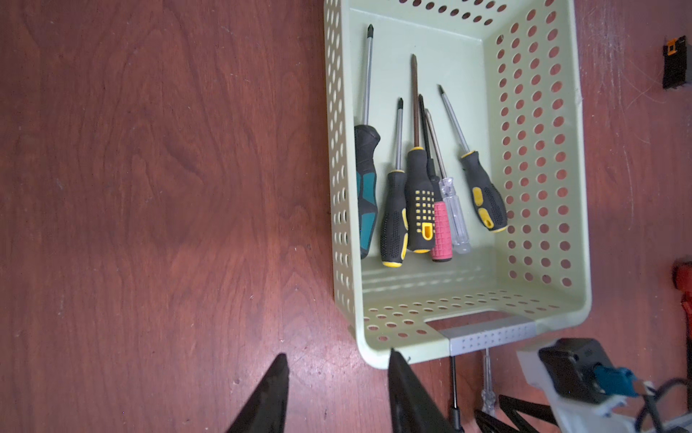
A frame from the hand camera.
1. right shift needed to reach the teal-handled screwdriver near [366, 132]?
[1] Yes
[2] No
1
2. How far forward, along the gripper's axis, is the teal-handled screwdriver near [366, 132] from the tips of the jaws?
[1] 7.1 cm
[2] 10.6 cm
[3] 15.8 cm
3
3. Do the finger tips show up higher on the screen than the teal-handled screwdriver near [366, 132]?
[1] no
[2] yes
1
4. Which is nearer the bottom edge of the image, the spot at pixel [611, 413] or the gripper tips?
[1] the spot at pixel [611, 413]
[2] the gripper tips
1
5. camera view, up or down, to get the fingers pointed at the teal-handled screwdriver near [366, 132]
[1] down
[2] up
2
